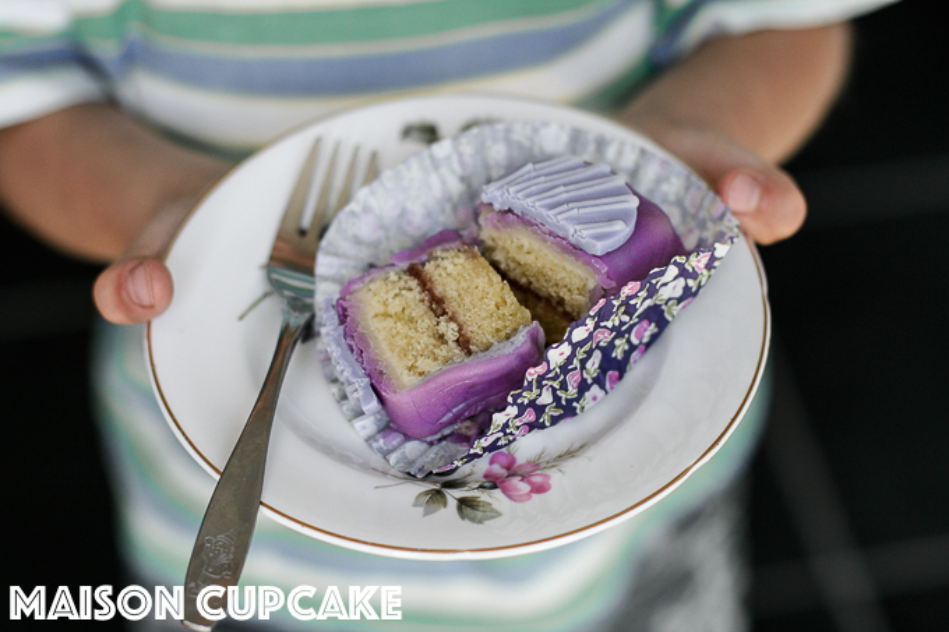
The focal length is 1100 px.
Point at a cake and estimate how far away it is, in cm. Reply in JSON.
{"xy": [437, 336], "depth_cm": 31.2}
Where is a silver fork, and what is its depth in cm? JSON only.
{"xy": [254, 437], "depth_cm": 27.2}
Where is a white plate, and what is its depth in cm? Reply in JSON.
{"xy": [360, 480], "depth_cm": 27.2}
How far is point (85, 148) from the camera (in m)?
0.382
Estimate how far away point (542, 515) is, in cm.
26.4
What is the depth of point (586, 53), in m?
0.386
